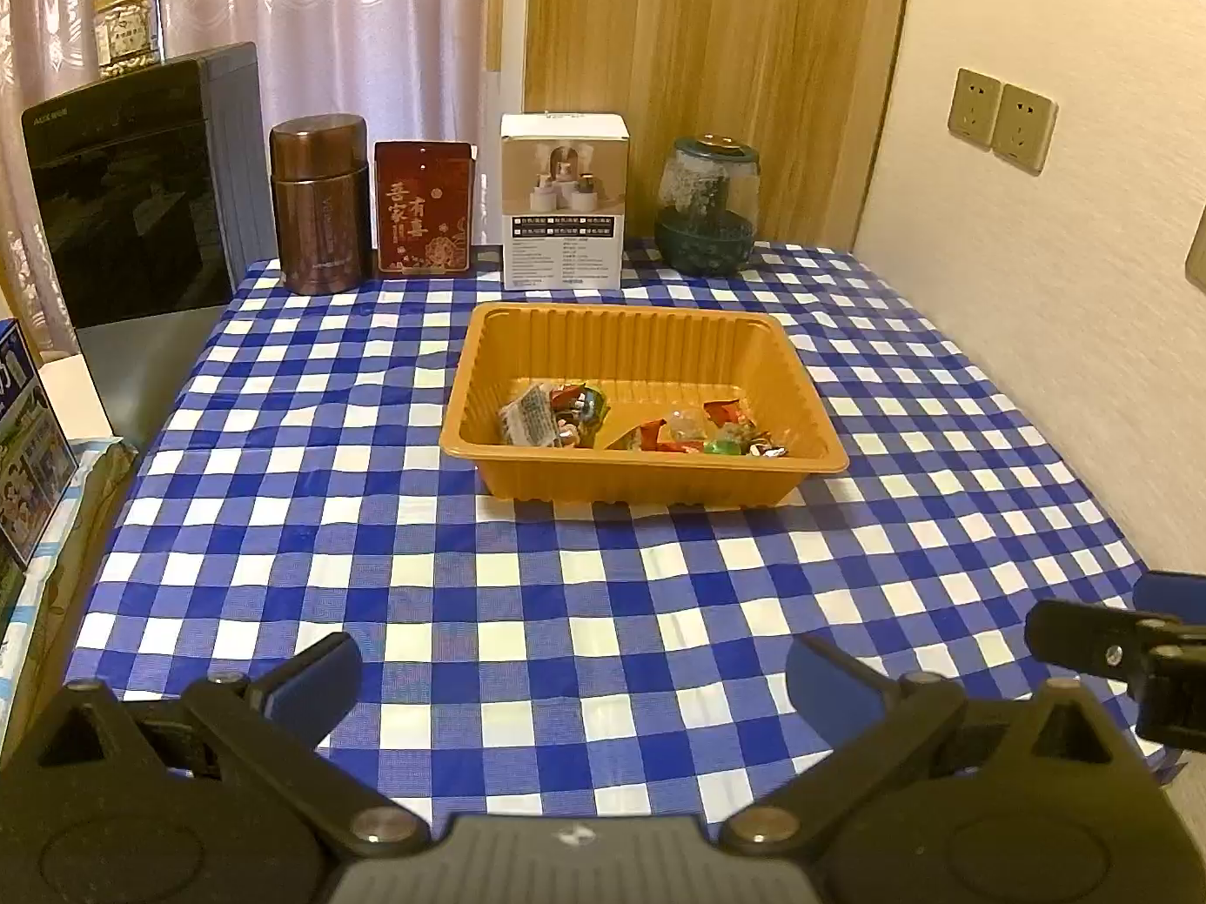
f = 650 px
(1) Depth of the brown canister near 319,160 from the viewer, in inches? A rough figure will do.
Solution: 23 in
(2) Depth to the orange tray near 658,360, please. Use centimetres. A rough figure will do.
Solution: 58 cm
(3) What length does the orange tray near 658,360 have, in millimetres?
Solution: 274 mm
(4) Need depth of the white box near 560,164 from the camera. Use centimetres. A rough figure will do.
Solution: 62 cm
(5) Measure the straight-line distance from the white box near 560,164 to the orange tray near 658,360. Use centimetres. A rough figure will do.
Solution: 24 cm
